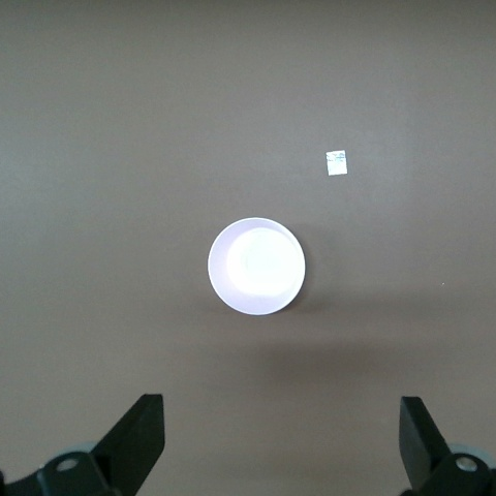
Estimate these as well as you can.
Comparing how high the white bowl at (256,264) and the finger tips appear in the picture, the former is higher.
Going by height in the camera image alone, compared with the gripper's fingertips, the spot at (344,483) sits lower.
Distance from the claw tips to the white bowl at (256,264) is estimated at 378 millimetres.
